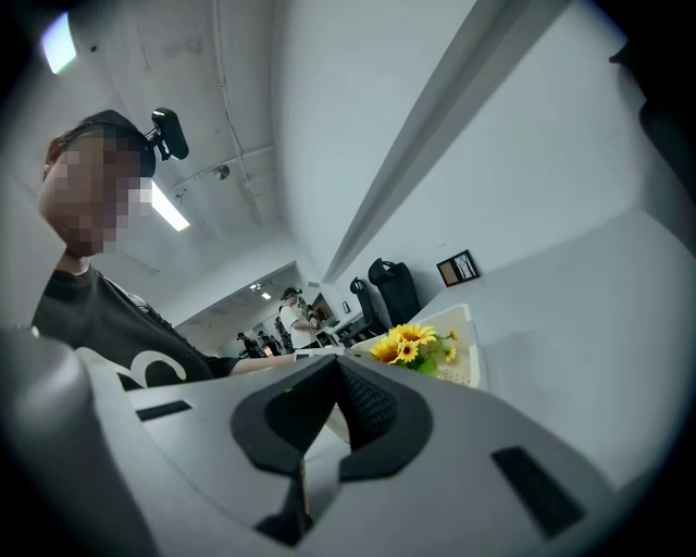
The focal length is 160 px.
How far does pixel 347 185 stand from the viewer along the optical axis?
0.970 metres

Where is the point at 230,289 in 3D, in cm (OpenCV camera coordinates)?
(-190.6, 20.5, 247.0)

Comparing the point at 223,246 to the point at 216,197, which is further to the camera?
the point at 223,246

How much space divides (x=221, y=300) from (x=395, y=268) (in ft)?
9.239

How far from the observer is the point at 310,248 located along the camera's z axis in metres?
2.343

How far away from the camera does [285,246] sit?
290.1 cm

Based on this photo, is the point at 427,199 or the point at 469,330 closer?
the point at 469,330

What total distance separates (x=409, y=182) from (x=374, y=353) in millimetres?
837

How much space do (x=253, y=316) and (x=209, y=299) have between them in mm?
1921

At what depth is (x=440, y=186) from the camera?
0.632 metres

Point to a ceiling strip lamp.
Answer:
(168, 207)

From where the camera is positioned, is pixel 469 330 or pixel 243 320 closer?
pixel 469 330

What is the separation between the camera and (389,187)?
86.8 centimetres

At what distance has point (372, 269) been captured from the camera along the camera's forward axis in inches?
46.68

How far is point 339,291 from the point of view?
2676 millimetres

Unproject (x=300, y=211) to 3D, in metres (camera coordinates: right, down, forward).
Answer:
(-0.519, -0.814, 1.916)

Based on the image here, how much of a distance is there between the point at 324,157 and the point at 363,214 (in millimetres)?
494

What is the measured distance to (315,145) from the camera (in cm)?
98.4
